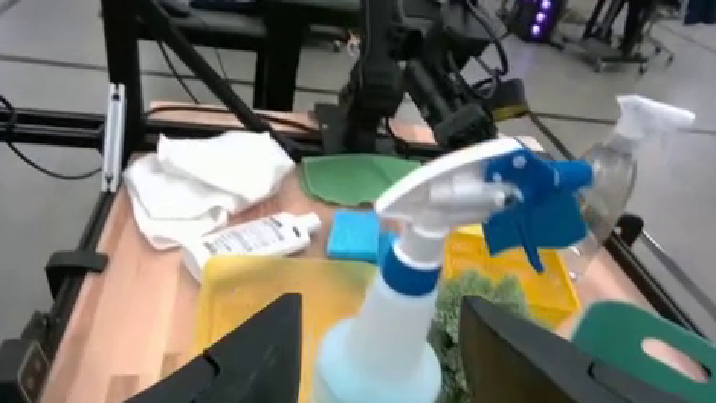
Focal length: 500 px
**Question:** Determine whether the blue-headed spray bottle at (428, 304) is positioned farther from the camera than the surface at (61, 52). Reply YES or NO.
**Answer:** NO

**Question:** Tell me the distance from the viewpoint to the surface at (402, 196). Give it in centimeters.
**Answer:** About 24.5 centimeters from the camera.

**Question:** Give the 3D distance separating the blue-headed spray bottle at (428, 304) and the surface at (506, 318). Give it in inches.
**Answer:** Straight line: 7.6 inches.

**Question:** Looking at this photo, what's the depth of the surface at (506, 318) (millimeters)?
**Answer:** I'd say 91 millimeters.

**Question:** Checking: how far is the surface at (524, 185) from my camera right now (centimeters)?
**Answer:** That's 25.5 centimeters.

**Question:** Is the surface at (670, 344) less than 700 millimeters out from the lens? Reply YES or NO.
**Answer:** YES

